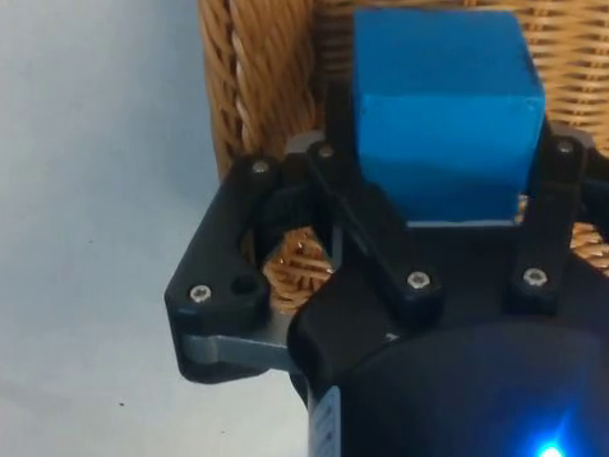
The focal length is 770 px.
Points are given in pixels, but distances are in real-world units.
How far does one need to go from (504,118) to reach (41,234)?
0.263 metres

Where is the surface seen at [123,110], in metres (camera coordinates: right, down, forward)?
(-0.074, -0.048, 0.318)

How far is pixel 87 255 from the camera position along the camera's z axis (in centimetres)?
38.3

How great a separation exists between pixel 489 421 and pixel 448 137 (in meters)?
0.087

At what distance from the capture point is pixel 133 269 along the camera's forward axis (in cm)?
39.0

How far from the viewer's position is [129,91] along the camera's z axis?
312 mm

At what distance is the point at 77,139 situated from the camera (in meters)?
0.330

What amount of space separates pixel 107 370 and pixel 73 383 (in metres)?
0.027

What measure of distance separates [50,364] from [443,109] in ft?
1.128

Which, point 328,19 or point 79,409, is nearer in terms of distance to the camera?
point 328,19

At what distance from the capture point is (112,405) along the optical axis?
1.573 ft

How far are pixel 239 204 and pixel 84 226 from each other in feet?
0.701

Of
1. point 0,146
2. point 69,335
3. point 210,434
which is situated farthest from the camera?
point 210,434

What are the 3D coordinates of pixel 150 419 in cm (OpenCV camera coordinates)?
(-9.6, 11.9, 49.0)

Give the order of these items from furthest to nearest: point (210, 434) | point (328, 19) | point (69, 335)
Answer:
point (210, 434) > point (69, 335) > point (328, 19)

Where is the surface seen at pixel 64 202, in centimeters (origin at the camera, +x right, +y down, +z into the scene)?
(-10.9, -1.2, 35.7)

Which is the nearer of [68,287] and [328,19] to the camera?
[328,19]

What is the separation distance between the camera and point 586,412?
0.106 meters

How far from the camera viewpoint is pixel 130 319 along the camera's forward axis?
0.419 meters

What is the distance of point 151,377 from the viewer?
457 millimetres

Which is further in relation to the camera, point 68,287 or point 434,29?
point 68,287

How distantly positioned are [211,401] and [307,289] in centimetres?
20.2

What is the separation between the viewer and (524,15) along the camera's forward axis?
0.266 meters
